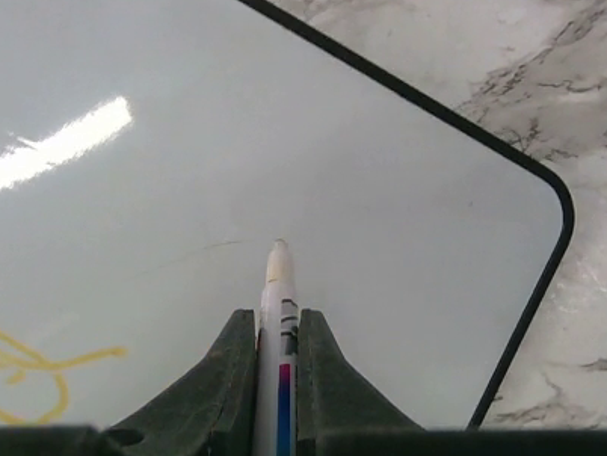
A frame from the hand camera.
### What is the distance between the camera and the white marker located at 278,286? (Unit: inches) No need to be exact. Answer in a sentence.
Along the camera's viewing axis, the white marker located at 278,286 is 6 in out.

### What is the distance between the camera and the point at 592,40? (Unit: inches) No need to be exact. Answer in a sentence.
Along the camera's viewing axis, the point at 592,40 is 12 in out.

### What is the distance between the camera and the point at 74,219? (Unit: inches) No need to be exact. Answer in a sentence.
Along the camera's viewing axis, the point at 74,219 is 8 in out.

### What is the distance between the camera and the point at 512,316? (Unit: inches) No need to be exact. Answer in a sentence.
Along the camera's viewing axis, the point at 512,316 is 10 in out.

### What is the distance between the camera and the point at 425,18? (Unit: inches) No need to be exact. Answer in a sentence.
Along the camera's viewing axis, the point at 425,18 is 13 in out.

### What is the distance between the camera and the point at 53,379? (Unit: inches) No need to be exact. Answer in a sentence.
Along the camera's viewing axis, the point at 53,379 is 9 in out.

